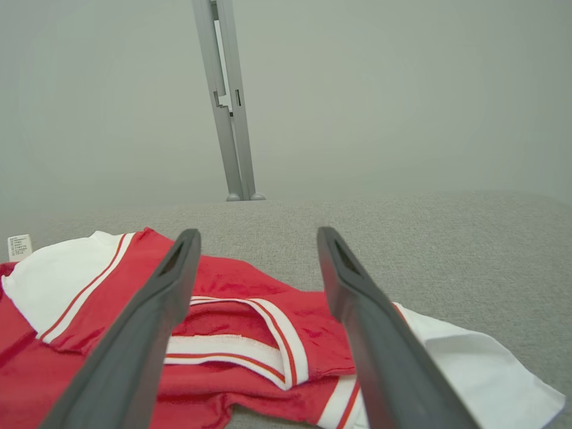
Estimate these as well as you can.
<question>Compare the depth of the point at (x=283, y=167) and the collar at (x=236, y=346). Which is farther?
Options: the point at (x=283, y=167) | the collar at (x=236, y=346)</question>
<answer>the point at (x=283, y=167)</answer>
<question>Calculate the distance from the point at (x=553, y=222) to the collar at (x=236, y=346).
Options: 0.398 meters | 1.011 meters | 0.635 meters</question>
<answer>0.398 meters</answer>
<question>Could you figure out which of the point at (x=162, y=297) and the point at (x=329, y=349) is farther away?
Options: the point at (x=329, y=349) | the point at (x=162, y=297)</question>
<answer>the point at (x=329, y=349)</answer>
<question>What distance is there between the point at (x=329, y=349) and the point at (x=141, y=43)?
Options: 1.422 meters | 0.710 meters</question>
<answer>0.710 meters</answer>
